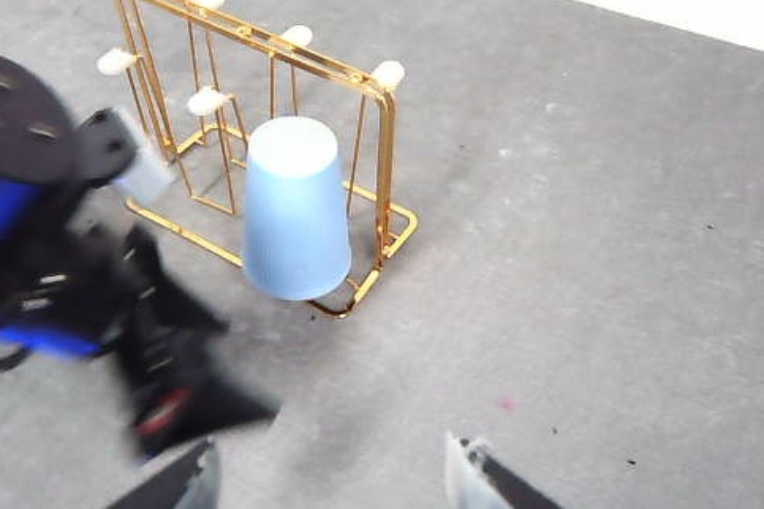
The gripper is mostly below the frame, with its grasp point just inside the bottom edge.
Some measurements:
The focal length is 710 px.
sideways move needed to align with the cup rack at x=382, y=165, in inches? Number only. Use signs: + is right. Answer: +0.9
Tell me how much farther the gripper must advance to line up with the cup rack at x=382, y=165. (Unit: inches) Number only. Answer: 14.7
